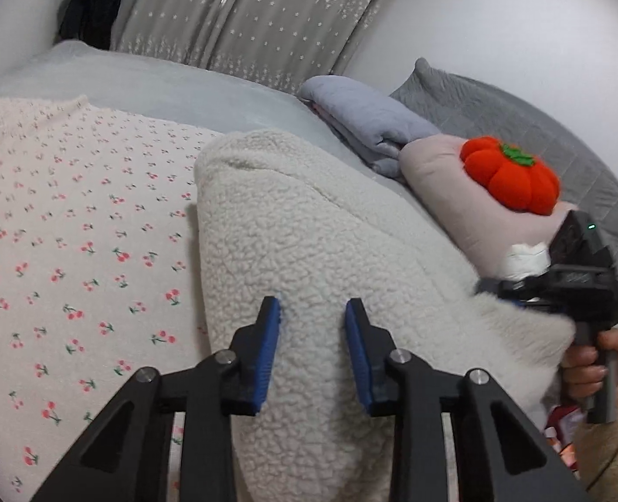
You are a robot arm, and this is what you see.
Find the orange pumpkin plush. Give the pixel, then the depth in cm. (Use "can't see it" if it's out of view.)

column 511, row 178, 56.8 centimeters

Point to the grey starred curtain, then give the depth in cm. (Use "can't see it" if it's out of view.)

column 254, row 21, 143.4 centimeters

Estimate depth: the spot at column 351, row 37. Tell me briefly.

Somewhere near 167.6 centimeters.

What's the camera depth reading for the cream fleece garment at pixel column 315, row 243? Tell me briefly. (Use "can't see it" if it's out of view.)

It's about 15.3 centimeters away.

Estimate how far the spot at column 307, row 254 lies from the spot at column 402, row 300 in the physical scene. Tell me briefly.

Around 6.3 centimeters.

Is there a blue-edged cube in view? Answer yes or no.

no

